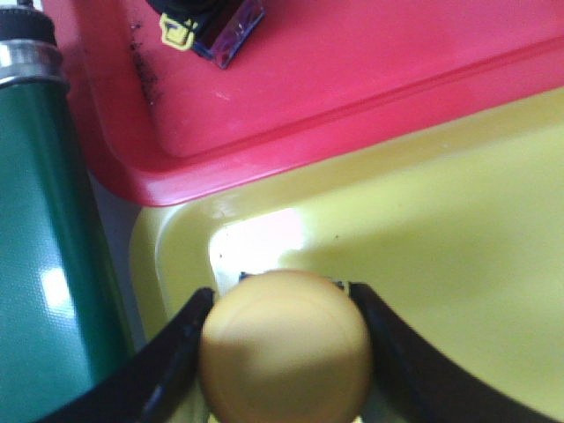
[request] distance from camera to the spot at (70,210) (meters)?
[reply] 0.144 metres
[request] Estimate the true distance between the spot at (522,293) and the spot at (268,147). [meters]
[reply] 0.124 metres
[request] Depth order question: does the spot at (203,307) come after the spot at (268,147) going away from the camera? Reply YES or NO.
[reply] NO
[request] Estimate the camera's range to the spot at (522,293). [meters]
[reply] 0.186 metres
[request] How far is it from the spot at (203,307) over to the spot at (411,324) (meters)?
[reply] 0.122 metres
[request] Say the depth of the spot at (411,324). [meters]
[reply] 0.192 metres
[request] what depth is the spot at (86,85) at
[meters]
[reply] 0.182 metres
